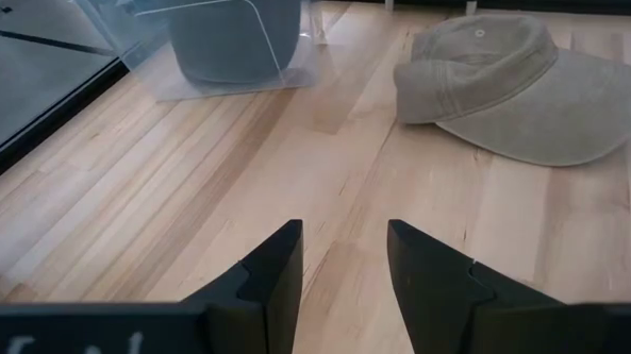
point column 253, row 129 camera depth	36.3 centimeters.
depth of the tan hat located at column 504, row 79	29.9 centimeters.
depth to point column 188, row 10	32.2 centimeters.
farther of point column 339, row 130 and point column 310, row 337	Point column 339, row 130.
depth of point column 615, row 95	27.7 centimeters.
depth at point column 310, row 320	22.7 centimeters.
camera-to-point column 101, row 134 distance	40.2 centimeters.
